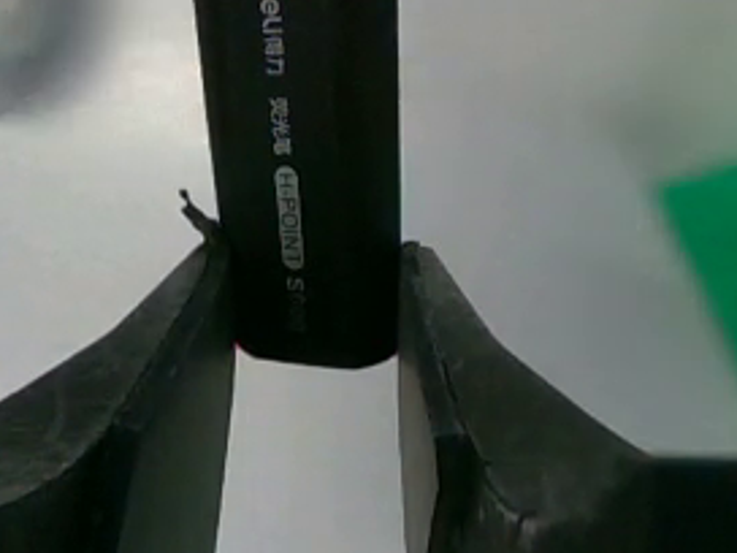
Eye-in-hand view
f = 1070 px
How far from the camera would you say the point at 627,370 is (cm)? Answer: 30.0 cm
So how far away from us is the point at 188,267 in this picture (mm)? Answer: 135 mm
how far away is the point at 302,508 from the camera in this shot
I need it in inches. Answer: 12.1 in
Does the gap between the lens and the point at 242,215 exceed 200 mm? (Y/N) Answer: N
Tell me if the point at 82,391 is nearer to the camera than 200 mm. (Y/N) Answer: Y
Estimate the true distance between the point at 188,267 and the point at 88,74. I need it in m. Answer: 0.174 m
